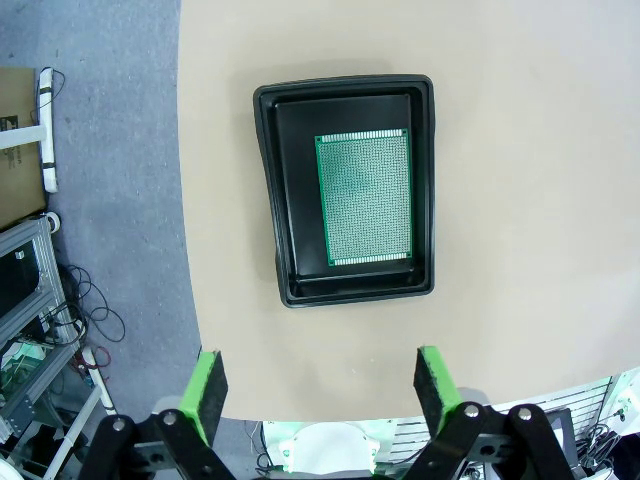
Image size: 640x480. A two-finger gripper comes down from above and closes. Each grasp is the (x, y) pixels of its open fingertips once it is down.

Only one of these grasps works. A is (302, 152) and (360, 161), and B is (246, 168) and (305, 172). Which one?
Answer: B

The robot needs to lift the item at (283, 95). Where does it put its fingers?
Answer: [[399, 188], [436, 186]]

